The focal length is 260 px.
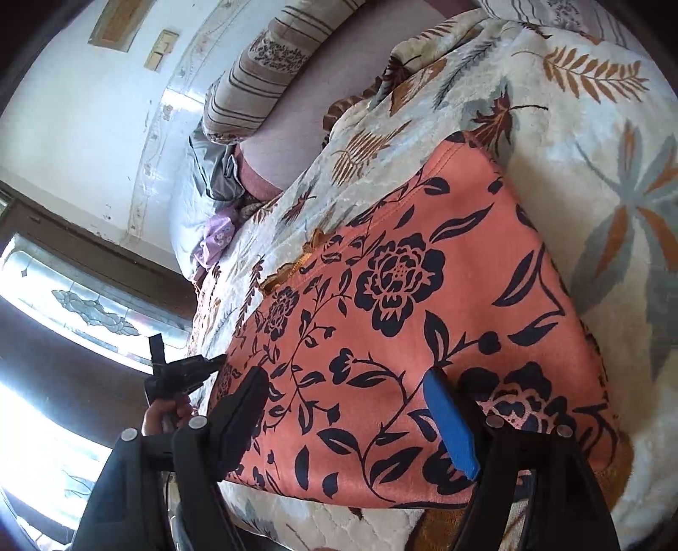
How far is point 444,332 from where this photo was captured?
0.132 metres

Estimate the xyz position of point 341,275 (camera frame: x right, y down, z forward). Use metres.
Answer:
(-0.002, -0.021, 0.233)

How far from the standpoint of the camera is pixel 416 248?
0.174 metres

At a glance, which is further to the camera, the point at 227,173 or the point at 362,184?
the point at 227,173

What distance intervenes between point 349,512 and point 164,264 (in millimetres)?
1512

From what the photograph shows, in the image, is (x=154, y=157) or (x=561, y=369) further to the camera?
(x=154, y=157)

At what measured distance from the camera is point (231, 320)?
0.535 meters

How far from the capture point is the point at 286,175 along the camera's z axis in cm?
61.7

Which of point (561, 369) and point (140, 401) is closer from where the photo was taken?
point (561, 369)

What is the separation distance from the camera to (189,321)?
1.238 meters

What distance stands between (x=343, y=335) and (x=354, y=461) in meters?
0.095

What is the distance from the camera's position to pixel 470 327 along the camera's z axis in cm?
12.0

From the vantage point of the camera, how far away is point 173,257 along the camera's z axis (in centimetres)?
125.8

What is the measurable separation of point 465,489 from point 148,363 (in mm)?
1373

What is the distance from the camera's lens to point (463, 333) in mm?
123

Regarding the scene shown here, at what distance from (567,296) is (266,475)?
0.247m

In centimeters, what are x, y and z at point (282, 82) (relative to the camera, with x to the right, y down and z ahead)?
(-13.6, -47.7, 41.5)

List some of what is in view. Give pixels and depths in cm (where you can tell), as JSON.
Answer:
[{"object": "window", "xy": [85, 309]}, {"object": "garment", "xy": [403, 305], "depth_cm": 16.4}]
